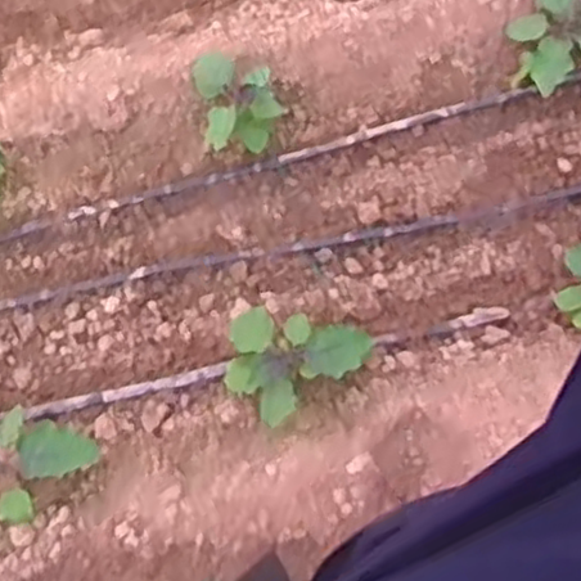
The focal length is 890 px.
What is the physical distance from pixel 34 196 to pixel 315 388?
723 mm

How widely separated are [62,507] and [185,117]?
807 mm

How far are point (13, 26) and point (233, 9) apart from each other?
1.692ft

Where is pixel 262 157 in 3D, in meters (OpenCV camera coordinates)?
(-0.059, -0.283, 1.885)

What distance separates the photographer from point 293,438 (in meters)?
1.631

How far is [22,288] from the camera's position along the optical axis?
179.8 centimetres

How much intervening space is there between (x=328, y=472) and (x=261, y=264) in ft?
1.426

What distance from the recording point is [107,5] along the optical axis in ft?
6.779

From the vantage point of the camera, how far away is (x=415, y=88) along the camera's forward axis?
1918mm

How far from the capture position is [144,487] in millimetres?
1596

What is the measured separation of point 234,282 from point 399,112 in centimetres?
51.6

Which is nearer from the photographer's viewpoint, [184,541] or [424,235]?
[184,541]

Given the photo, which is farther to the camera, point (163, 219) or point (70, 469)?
point (163, 219)

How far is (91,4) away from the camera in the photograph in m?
2.061

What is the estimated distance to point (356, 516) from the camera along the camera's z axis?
156.2 centimetres

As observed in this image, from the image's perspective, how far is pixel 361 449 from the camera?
1.615 meters

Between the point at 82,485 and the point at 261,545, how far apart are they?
33.3cm

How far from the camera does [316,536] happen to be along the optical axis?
158.2 centimetres

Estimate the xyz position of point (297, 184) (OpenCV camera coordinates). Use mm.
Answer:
(14, -223, 1870)

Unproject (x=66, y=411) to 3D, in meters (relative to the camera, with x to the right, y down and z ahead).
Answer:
(-0.423, 0.227, 1.687)

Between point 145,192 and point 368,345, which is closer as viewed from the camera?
point 368,345
